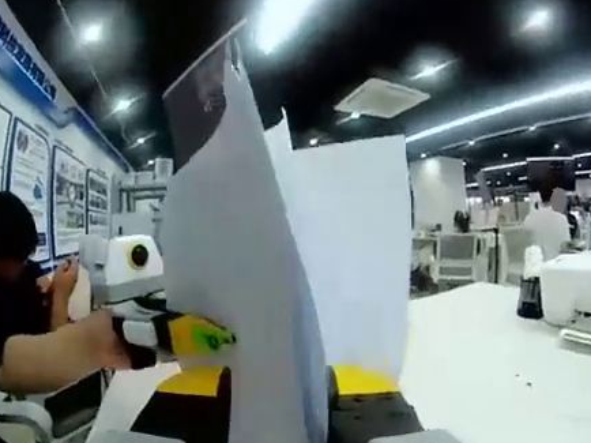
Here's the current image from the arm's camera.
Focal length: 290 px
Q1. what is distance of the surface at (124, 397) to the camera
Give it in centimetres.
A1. 31.0 cm or so.

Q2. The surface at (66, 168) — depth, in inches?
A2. 85.1 in or so.

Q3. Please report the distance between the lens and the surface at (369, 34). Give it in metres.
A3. 2.177 m or so.

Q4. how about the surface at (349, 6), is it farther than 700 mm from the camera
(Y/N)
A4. Y

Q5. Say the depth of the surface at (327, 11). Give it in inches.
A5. Looks like 74.8 in.

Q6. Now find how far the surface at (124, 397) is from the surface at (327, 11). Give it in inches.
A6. They're about 102.8 in apart.

